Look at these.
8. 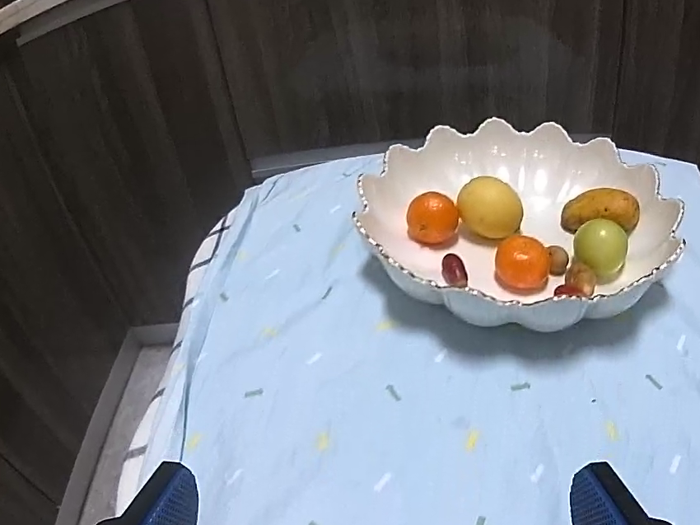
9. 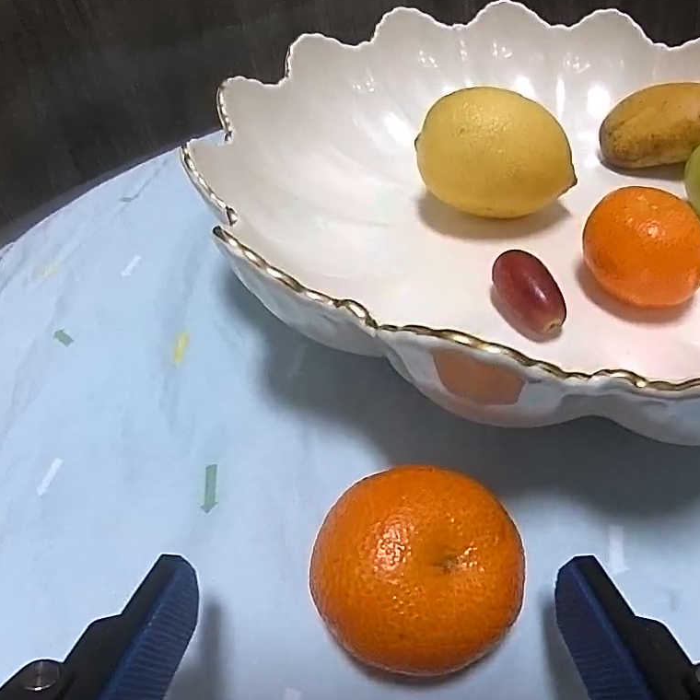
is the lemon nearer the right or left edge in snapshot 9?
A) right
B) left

A

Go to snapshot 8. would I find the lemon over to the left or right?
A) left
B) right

B

